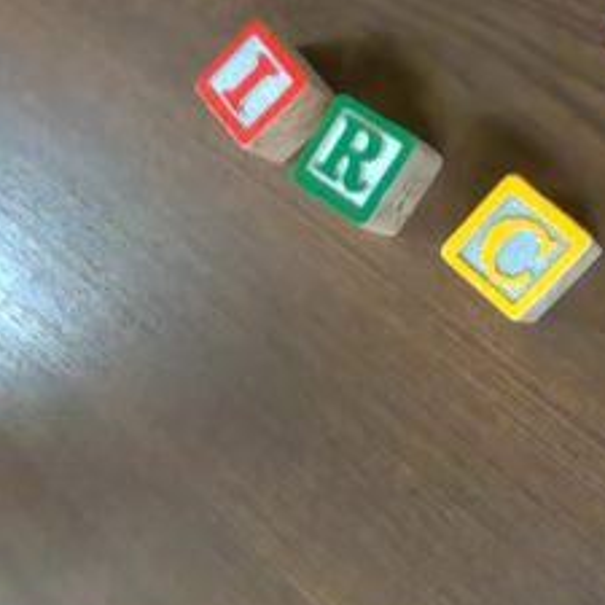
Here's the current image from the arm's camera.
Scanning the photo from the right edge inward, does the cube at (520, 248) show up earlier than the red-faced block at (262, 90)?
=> yes
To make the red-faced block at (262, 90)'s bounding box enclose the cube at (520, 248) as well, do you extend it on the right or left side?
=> right
